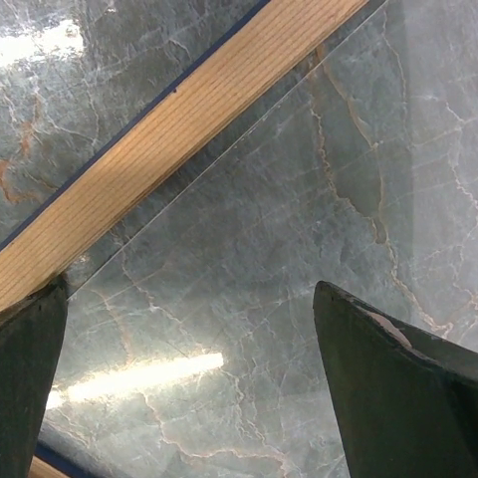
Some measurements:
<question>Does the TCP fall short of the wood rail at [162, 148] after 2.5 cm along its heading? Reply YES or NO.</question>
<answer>NO.</answer>
